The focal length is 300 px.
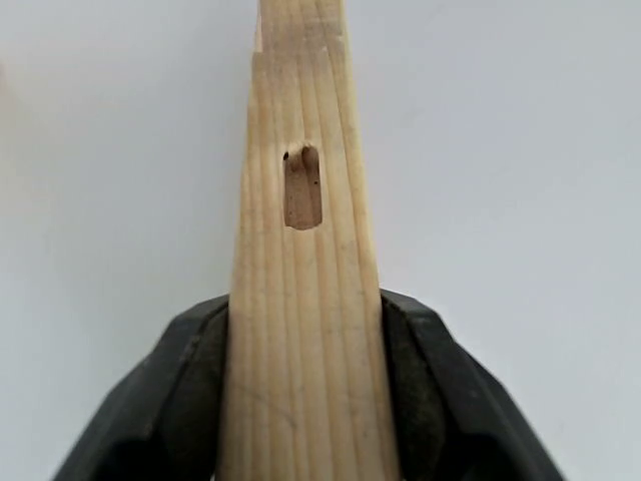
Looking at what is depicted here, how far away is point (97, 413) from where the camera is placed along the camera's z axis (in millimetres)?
58

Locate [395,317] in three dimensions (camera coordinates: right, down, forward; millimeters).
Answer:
(20, 12, 74)

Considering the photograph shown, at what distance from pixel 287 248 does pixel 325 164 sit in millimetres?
30

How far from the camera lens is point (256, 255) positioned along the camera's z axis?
0.280 feet

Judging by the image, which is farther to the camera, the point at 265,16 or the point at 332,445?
the point at 265,16

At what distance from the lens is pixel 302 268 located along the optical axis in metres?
0.082

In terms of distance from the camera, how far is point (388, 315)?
0.077 meters

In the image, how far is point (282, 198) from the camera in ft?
0.301

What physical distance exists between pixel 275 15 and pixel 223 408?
139 millimetres

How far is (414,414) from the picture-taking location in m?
0.063

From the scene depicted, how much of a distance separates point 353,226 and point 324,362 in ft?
0.124

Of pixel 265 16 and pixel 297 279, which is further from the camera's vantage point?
pixel 265 16

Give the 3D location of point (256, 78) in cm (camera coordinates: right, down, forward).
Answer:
(-2.0, -6.7, 10.8)

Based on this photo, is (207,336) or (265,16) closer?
(207,336)

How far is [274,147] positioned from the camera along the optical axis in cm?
9.8

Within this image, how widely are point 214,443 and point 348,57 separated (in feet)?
0.418

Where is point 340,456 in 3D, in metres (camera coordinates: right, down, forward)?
(0.006, 0.041, 0.066)

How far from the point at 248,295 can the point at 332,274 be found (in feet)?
0.075

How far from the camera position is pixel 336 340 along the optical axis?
7.4 cm

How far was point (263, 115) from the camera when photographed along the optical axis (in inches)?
4.04

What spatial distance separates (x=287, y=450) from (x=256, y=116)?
3.89 inches
